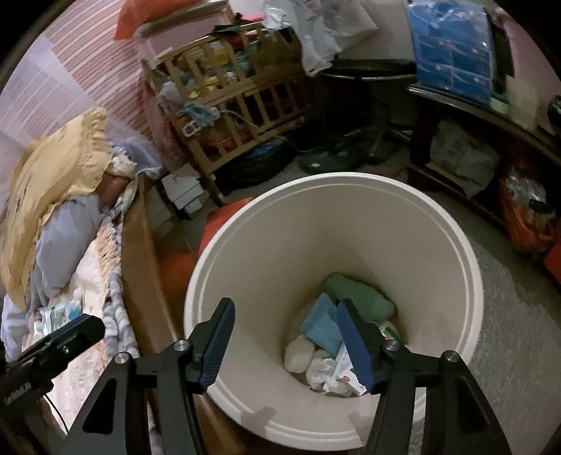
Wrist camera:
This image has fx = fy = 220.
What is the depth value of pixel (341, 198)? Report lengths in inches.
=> 9.8 inches.
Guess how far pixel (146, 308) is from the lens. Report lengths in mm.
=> 205 millimetres.
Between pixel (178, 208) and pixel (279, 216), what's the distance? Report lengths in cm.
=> 91.9 centimetres.
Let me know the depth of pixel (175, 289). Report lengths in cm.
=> 24.5 centimetres.
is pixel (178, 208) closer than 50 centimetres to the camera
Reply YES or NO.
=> NO.
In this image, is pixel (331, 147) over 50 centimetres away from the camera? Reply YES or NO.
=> YES.
